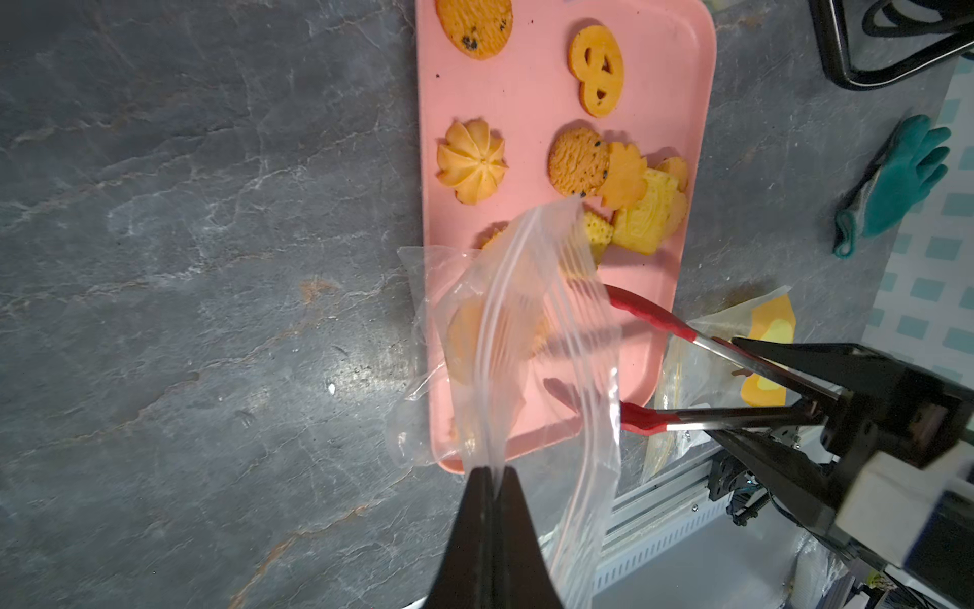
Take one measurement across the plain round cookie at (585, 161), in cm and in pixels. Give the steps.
Physical span ≈ 4.0 cm
Edges: (548, 160), (608, 162)
Span in pixels = √((608 - 548)² + (162 - 160)²) = 60 px
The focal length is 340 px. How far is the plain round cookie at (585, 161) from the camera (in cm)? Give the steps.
Depth = focal length · physical span / span in pixels = 340 · 4.0 / 60 = 22.7 cm
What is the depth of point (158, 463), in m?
0.18
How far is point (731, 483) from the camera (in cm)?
46.0
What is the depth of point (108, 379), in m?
0.16
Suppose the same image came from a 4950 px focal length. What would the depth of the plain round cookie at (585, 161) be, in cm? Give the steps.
Depth = focal length · physical span / span in pixels = 4950 · 4.0 / 60 = 330.0 cm
